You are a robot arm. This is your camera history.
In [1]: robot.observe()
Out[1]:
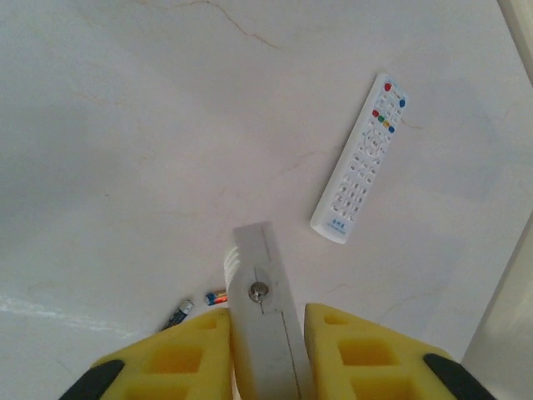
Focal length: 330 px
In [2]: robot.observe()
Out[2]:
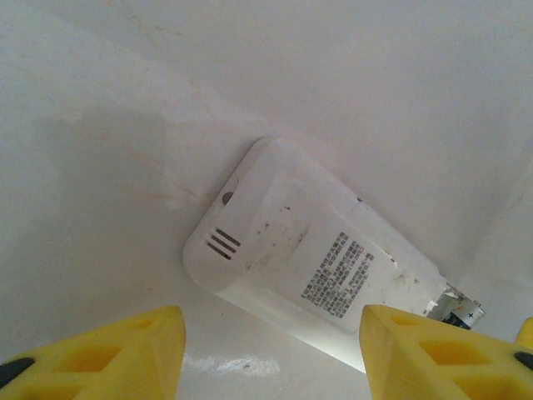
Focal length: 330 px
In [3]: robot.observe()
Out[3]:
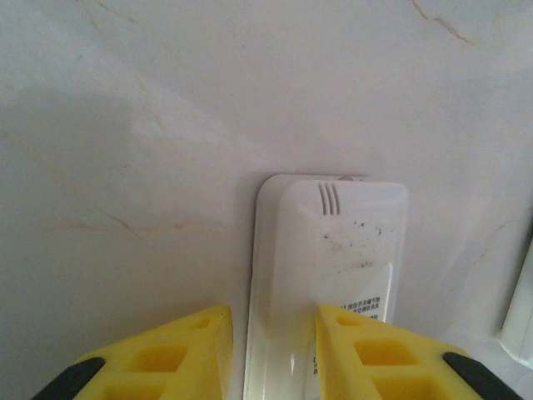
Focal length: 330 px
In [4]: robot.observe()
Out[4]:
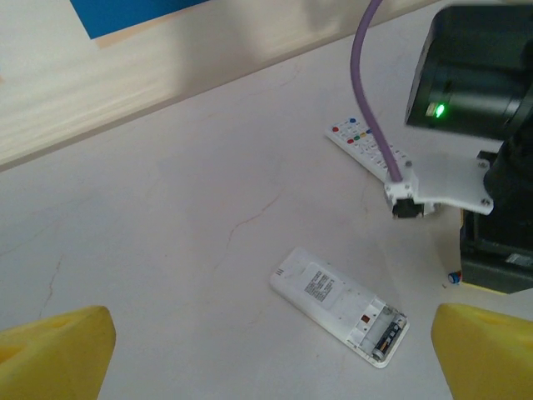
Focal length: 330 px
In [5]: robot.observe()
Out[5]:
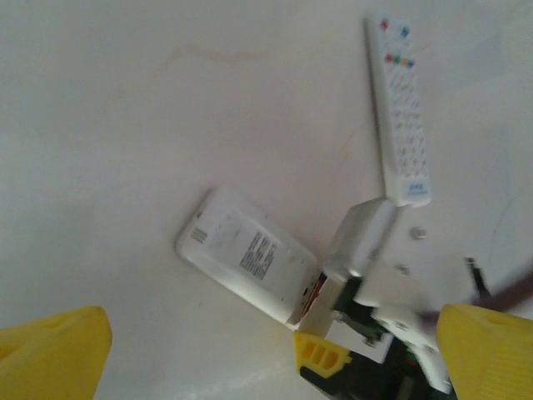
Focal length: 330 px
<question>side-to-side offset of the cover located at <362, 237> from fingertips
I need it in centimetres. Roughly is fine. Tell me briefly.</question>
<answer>It's 4 cm right.</answer>
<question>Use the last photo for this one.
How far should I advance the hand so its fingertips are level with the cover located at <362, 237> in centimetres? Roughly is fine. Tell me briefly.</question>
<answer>About 5 cm.</answer>
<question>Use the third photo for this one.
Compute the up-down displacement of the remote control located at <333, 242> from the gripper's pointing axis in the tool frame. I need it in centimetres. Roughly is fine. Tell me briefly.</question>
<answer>Shift 2 cm up to line up.</answer>
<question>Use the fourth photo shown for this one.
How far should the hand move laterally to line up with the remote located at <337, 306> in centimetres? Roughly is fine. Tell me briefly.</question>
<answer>6 cm right, roughly.</answer>
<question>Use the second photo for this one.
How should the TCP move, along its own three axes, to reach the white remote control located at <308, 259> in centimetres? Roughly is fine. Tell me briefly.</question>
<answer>Looks like 1 cm right, 1 cm up and 2 cm forward.</answer>
